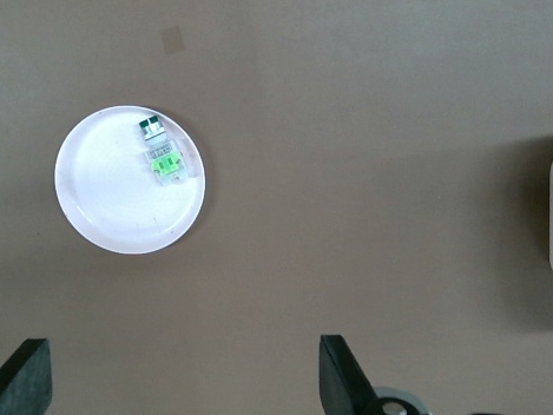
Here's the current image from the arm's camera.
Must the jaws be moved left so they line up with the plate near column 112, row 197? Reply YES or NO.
YES.
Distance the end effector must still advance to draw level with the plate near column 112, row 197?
41.5 cm.
